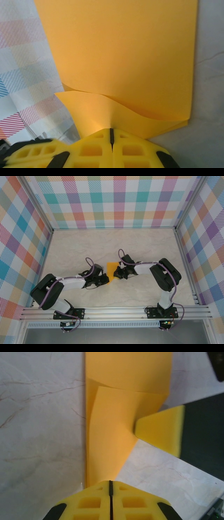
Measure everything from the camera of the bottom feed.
[request] From the jaws, how far left or right is the sheet at pixel [115, 432]? Measure in cm. Reply in plain English.
[reply] I need to move sideways to line up with the sheet at pixel [115, 432], and the move is 0.4 cm to the right.
[request] Depth reading at the sheet at pixel [115, 432]? Measure in cm. Reply in plain English.
[reply] From where the picture was taken, the sheet at pixel [115, 432] is about 10.7 cm away.
